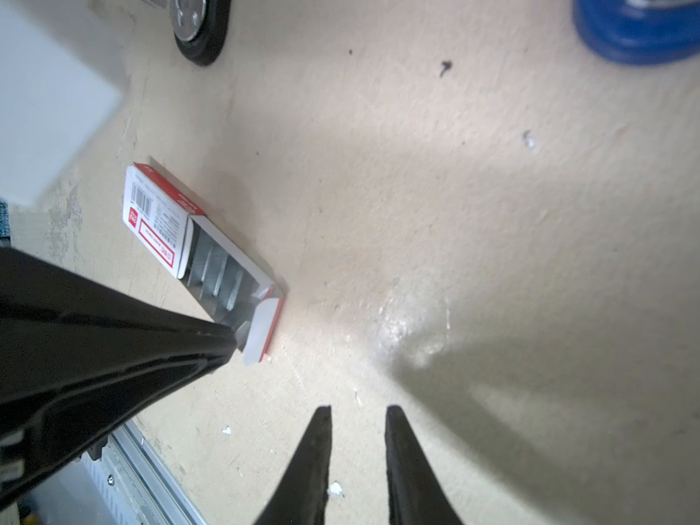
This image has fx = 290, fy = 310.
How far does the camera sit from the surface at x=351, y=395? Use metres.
Approximately 0.126 m.
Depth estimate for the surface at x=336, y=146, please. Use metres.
Approximately 0.116 m.
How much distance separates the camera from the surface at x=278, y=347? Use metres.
Approximately 0.149 m.
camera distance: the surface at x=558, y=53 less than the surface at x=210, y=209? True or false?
True.
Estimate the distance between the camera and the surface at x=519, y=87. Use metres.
Approximately 0.080 m.
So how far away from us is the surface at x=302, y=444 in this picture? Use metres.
Approximately 0.077 m.
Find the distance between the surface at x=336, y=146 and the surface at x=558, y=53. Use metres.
Approximately 0.073 m.
